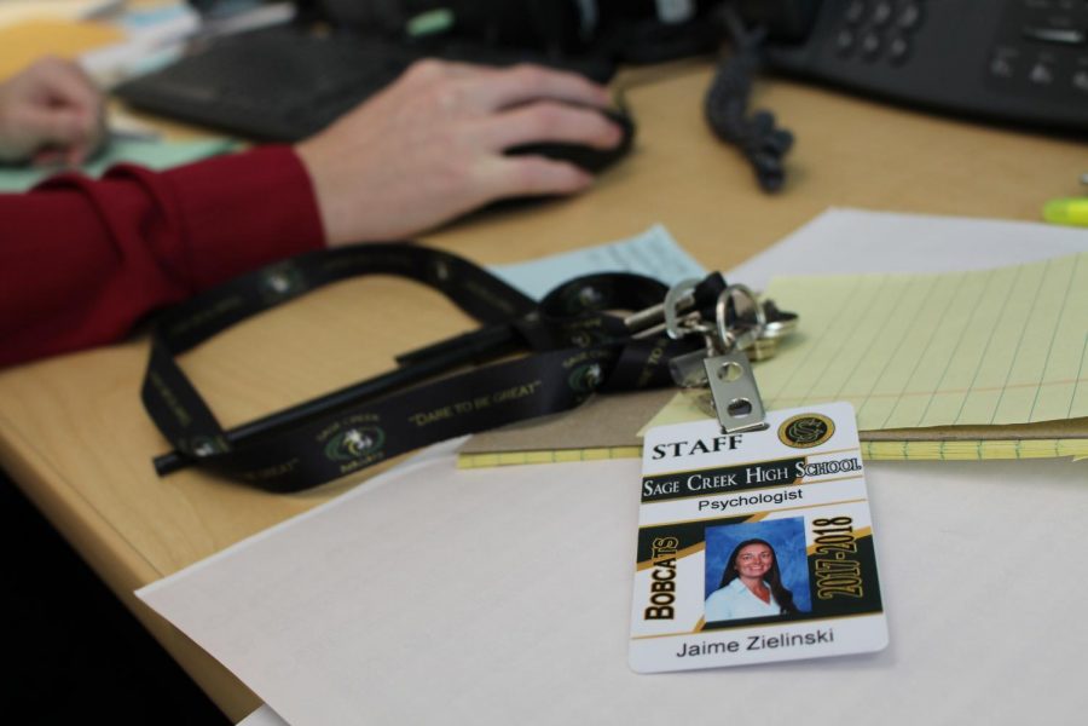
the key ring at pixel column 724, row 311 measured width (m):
0.019
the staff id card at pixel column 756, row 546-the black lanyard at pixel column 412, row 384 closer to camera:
staff id card
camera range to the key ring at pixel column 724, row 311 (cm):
46.5
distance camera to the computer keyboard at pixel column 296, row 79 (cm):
80.3
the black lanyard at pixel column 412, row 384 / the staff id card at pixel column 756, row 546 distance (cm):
15.0
